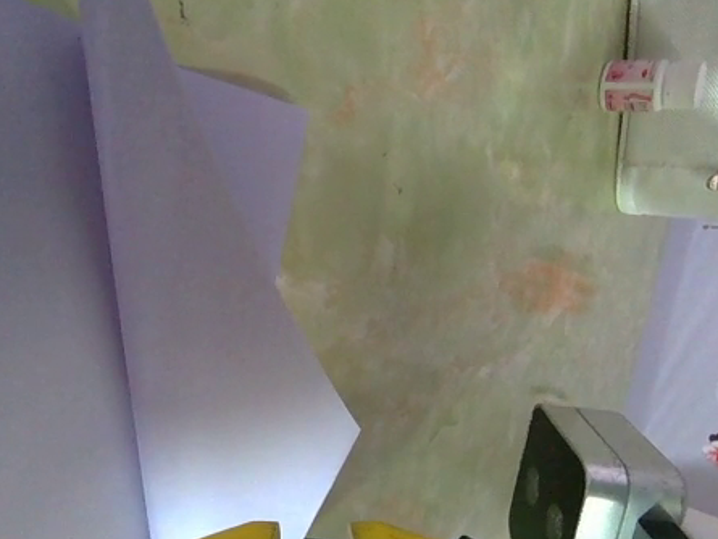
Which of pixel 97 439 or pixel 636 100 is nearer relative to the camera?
pixel 97 439

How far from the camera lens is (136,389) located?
14.2cm

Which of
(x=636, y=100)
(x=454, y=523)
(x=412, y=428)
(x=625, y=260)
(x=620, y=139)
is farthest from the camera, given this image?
(x=625, y=260)

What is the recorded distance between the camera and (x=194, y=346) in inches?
5.64

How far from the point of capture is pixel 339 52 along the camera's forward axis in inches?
7.49

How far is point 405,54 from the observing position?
0.220 meters

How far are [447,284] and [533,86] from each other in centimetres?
11.2

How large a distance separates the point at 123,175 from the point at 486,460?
283mm

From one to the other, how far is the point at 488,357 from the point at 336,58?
189mm

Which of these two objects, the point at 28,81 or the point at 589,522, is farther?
the point at 589,522

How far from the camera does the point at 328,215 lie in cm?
19.8

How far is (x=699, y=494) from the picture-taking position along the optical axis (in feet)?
2.162

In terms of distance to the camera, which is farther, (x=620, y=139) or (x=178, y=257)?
(x=620, y=139)

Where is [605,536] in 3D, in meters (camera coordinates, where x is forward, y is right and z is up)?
(0.138, 0.054, -0.058)

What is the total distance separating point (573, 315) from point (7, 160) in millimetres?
394

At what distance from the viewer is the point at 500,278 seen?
12.75 inches

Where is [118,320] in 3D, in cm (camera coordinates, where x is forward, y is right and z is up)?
(13.9, -5.5, -1.2)

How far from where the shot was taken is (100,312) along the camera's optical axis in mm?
135

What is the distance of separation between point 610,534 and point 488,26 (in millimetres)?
202

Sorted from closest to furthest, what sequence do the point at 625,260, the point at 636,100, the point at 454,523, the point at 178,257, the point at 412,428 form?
the point at 178,257 < the point at 412,428 < the point at 454,523 < the point at 636,100 < the point at 625,260

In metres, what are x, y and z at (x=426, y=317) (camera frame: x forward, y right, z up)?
(0.264, 0.027, -0.020)

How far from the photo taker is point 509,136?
30.3cm

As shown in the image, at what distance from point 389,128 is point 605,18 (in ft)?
0.775
